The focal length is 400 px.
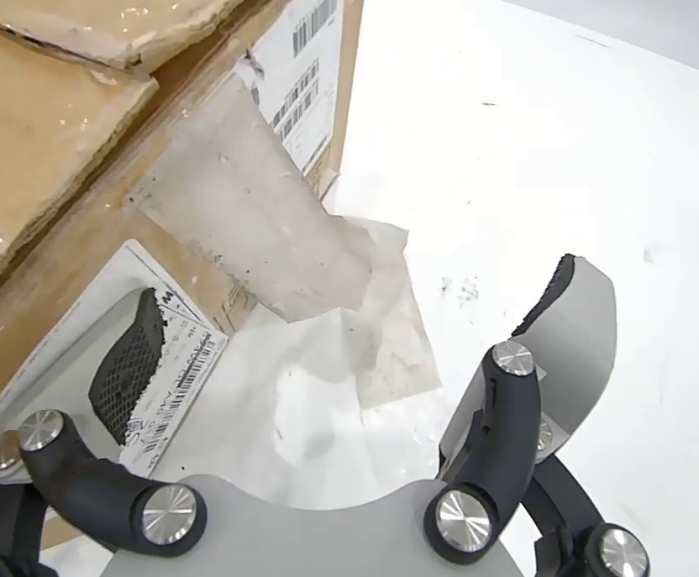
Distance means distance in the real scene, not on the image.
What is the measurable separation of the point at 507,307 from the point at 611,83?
0.821 feet

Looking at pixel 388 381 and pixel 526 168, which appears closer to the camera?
pixel 388 381

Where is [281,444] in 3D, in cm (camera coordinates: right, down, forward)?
(-3.6, 8.2, 21.9)

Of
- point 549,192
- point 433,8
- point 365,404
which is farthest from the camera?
point 433,8

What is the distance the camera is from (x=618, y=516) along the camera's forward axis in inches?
8.47

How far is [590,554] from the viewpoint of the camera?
7.4 cm

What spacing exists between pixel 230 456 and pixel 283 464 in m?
0.03

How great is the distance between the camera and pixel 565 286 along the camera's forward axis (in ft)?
0.30

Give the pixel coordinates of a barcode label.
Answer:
[191,350]

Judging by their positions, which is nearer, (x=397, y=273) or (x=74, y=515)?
(x=74, y=515)

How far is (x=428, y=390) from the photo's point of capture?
0.23 metres

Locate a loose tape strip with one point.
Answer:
[275, 217]

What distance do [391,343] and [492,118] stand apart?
0.669ft

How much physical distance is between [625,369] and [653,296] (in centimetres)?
5.8

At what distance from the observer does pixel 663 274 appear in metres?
0.27

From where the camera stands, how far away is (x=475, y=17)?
1.183 feet

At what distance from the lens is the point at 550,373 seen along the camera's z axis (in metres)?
0.08

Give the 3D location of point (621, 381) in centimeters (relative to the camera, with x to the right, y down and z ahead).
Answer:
(15.9, 5.6, 24.1)

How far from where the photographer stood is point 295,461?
0.710 ft
